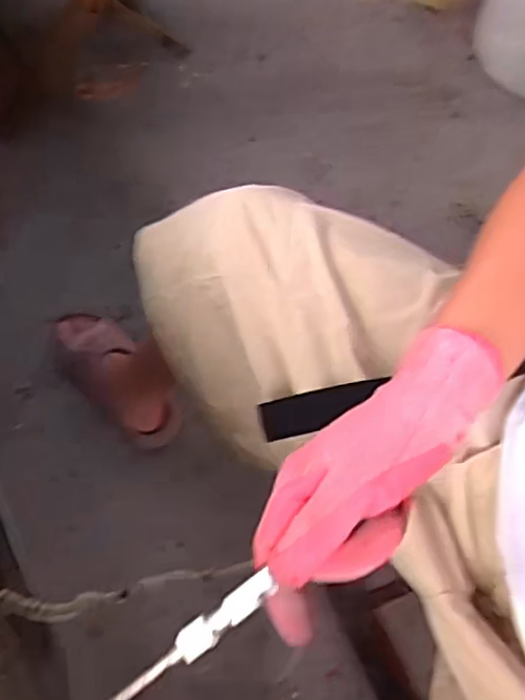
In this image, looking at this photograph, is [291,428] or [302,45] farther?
[302,45]

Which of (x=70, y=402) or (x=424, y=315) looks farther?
(x=70, y=402)

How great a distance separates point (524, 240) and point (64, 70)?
3.456 ft

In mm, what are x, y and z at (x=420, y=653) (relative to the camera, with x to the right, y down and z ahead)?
(180, 346, 811)

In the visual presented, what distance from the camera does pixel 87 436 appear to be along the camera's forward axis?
98.6 cm

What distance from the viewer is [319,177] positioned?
1.23 meters

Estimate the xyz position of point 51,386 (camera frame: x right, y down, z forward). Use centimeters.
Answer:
(-31.8, 5.5, 102.1)

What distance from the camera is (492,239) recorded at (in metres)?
0.39

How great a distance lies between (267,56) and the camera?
136.0cm

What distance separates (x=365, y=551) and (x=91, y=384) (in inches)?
31.19

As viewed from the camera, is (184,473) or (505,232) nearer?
(505,232)

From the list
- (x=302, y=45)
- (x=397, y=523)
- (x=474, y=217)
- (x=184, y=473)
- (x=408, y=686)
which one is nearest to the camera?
(x=397, y=523)

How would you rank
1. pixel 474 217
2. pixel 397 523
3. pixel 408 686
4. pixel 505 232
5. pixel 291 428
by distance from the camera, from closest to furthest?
pixel 397 523
pixel 505 232
pixel 291 428
pixel 408 686
pixel 474 217

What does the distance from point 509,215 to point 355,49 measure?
109.5 centimetres

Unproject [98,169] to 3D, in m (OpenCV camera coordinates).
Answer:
(-0.277, -0.304, 1.122)

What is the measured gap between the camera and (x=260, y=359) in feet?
1.97

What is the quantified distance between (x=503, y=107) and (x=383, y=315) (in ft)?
3.07

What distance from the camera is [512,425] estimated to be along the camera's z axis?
482 millimetres

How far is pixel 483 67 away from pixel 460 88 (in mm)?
67

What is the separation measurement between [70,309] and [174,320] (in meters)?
0.40

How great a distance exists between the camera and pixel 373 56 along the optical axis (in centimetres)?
134.7

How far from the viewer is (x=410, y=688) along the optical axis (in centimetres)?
79.8

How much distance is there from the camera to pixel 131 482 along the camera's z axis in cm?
95.1
